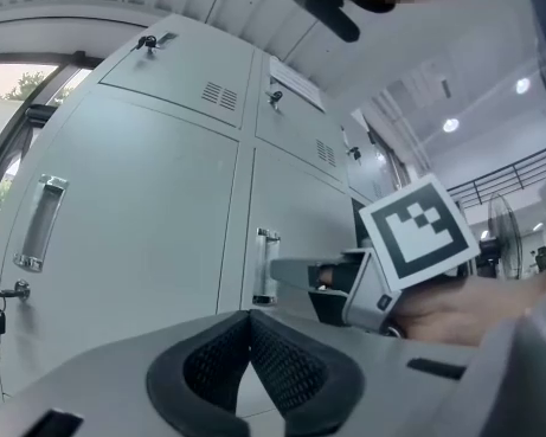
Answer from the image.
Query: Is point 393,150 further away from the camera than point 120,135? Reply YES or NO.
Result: YES
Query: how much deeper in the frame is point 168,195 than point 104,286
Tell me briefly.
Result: Point 168,195 is more remote from the camera than point 104,286 by 2.7 inches.
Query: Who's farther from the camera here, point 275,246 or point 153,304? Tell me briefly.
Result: Between point 275,246 and point 153,304, the object deeper in the scene is point 275,246.
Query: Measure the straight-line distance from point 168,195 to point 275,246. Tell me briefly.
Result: The direct distance between point 168,195 and point 275,246 works out to 6.4 inches.
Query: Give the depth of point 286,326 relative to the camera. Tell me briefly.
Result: Seen from the camera, point 286,326 lies at a depth of 3.3 inches.
